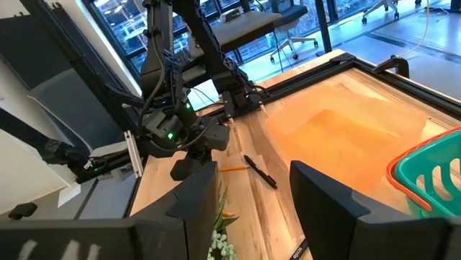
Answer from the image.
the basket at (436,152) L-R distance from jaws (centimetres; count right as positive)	+25.7
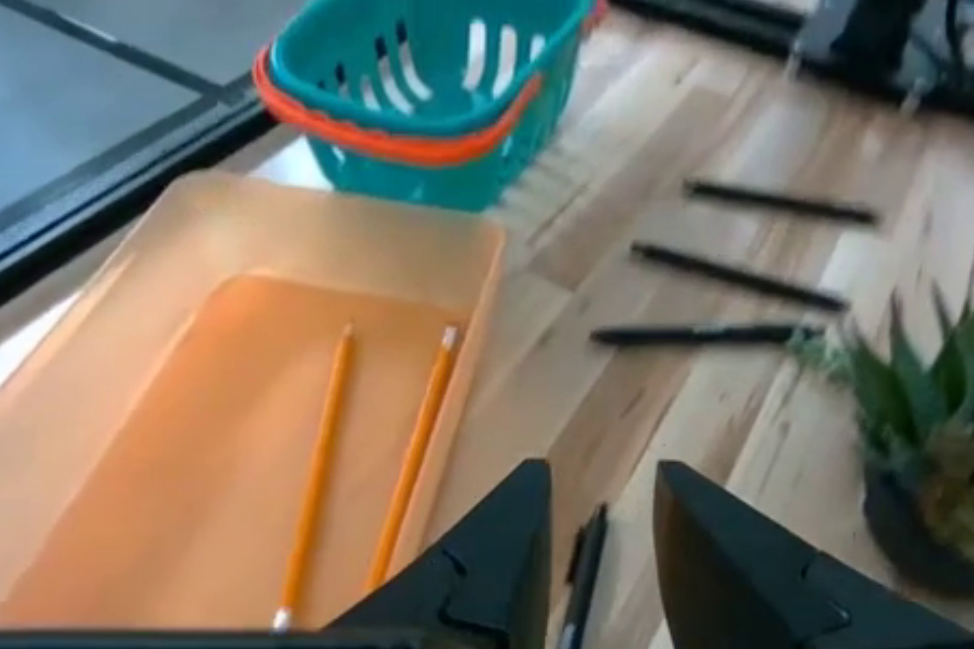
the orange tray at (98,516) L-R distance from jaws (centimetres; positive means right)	-22.3
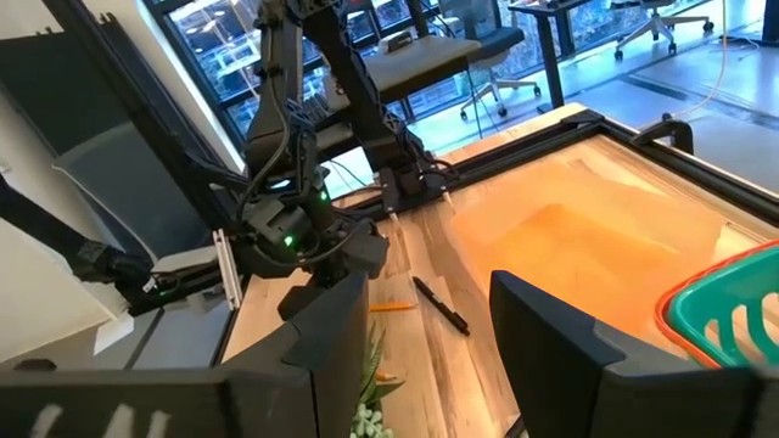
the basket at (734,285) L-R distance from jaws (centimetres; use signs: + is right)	+25.6
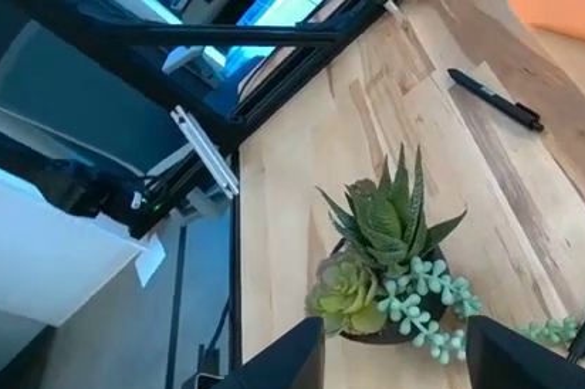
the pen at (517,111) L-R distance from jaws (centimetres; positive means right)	+11.9
